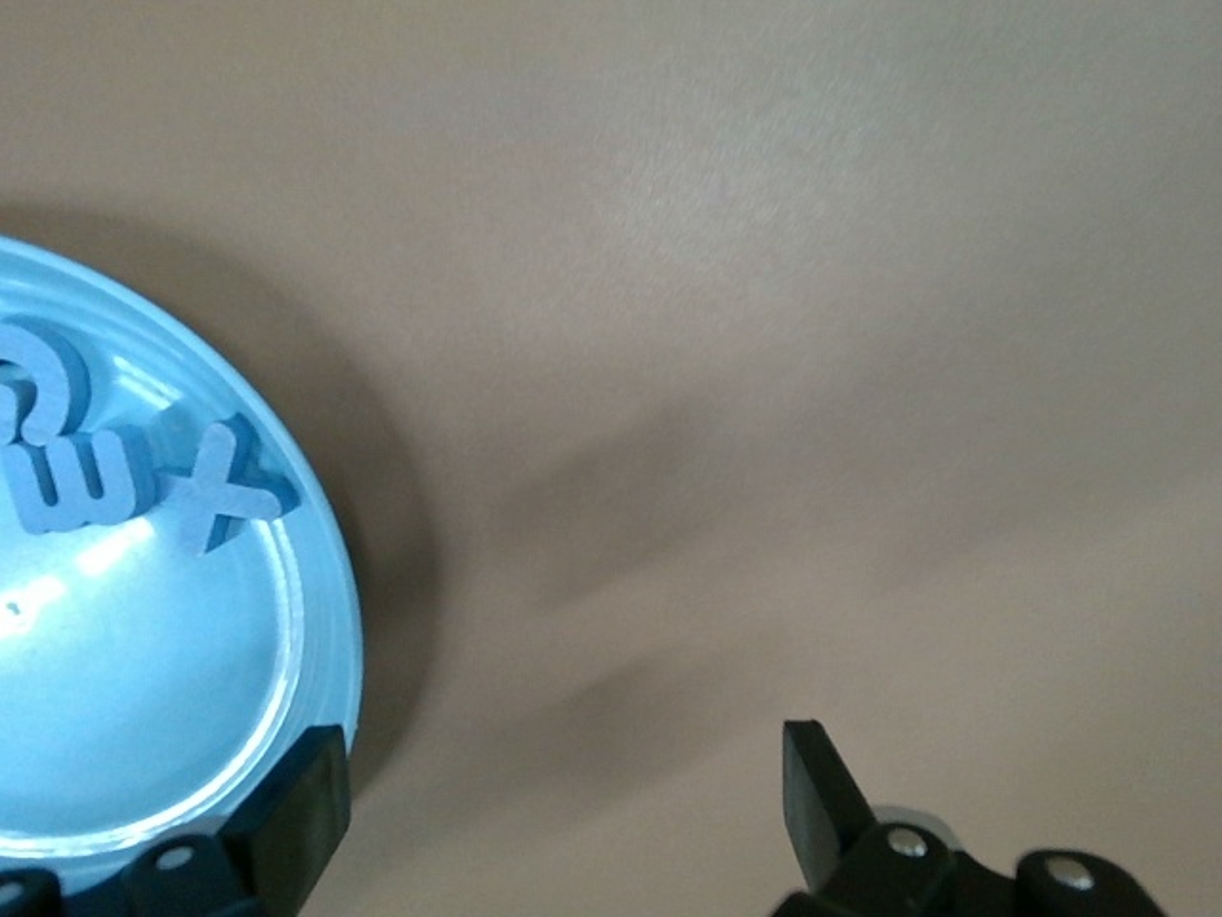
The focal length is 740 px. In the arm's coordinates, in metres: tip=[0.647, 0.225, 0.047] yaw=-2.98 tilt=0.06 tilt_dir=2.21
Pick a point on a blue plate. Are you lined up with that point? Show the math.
Blue plate: at (180, 619)
Spot straight below the gripper: (571, 637)
Gap right in the image ≈ -0.109 m
Gap up in the image ≈ 0.009 m
Image right, in the arm's axes = (cos(yaw), sin(yaw)) = (cos(-2.98), sin(-2.98)) = (-0.987, -0.161)
Image up, in the arm's axes = (-sin(yaw), cos(yaw)) = (0.161, -0.987)
Move = gap right × image right + gap up × image up = -0.109 × (-0.987, -0.161) + 0.009 × (0.161, -0.987) = (0.109, 0.009) m
New position = tip + move = (0.647, 0.225) + (0.109, 0.009) = (0.756, 0.234) m
Length of the move = √(0.109² + 0.009²) = 0.109 m
Lined up (within 0.02 m)? 0.109 ≥ 0.02, so no
